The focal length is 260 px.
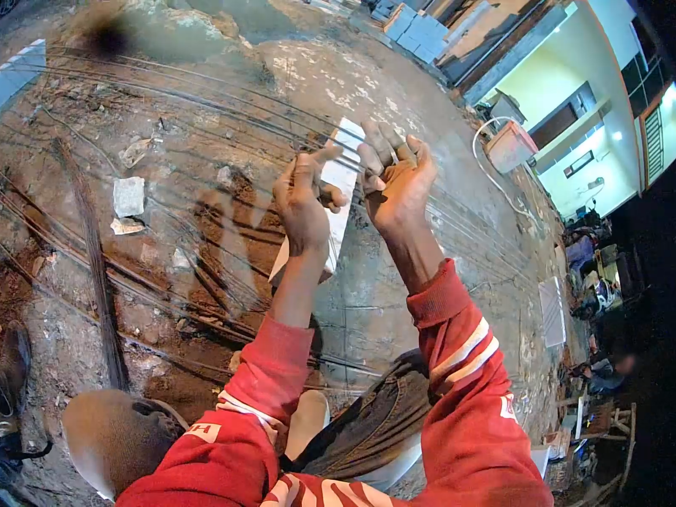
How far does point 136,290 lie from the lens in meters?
0.49

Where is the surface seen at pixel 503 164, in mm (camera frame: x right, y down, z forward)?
(2113, -1062, 2630)

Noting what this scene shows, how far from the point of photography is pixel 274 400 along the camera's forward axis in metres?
0.28

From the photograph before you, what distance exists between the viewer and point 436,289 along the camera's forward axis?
293mm

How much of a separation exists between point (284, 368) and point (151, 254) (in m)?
0.52

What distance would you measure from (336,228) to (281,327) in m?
0.35

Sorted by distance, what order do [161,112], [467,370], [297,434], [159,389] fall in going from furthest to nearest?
[161,112] > [297,434] > [159,389] > [467,370]

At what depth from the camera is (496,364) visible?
26.2cm

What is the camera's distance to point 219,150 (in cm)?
75.9

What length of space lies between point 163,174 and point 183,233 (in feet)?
0.70

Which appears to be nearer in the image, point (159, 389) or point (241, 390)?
point (241, 390)

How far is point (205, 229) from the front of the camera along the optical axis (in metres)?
0.66

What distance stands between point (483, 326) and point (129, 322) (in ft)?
2.29

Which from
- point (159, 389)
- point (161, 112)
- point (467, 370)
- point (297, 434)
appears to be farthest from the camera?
point (161, 112)

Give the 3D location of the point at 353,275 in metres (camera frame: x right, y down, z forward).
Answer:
(0.051, 0.071, 0.842)

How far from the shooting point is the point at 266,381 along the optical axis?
0.28 metres

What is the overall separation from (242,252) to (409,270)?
0.53m

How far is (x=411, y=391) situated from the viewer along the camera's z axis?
1.067ft

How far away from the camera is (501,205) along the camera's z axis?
208.0 centimetres

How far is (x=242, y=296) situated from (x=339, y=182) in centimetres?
40.0

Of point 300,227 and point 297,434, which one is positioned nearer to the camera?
point 300,227

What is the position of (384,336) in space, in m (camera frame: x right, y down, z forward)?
(0.161, 0.277, 0.832)

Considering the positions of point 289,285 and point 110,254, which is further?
point 110,254
